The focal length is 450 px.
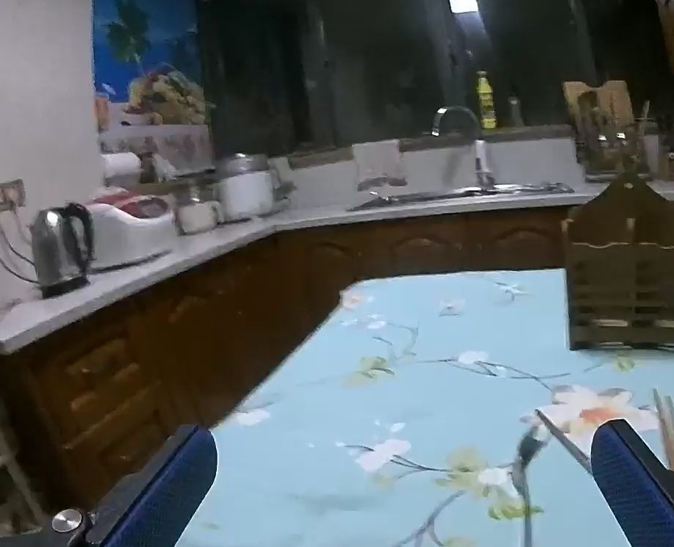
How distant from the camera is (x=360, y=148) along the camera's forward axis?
6.756 ft

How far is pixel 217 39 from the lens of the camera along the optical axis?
7.836 feet

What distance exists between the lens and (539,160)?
5.830 feet

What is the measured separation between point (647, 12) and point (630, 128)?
750mm

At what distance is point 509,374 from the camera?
415mm

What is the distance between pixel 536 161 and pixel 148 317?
1.617 m

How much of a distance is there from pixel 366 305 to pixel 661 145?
1551 millimetres

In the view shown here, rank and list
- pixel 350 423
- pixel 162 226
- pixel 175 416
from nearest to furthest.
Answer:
pixel 350 423
pixel 175 416
pixel 162 226

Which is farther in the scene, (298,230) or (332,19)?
(332,19)

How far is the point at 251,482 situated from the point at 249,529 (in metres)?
0.055

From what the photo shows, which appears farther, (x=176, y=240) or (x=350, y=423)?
(x=176, y=240)

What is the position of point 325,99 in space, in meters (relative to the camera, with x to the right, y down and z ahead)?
(-0.077, -0.912, 2.267)

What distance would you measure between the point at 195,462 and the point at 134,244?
1.276 meters

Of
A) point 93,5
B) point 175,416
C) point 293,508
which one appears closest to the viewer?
point 293,508

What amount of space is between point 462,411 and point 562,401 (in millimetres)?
89

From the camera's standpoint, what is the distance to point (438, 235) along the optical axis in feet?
4.891

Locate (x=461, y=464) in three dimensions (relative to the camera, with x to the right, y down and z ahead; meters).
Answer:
(0.088, 0.139, 0.301)

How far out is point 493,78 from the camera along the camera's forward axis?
6.248 feet

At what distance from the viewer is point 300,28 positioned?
2225mm

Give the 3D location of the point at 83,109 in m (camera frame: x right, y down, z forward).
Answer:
(-1.010, -0.641, 1.494)

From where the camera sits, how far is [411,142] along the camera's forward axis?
1989 mm

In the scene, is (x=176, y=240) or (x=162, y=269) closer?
(x=162, y=269)

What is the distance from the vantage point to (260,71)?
2360 mm
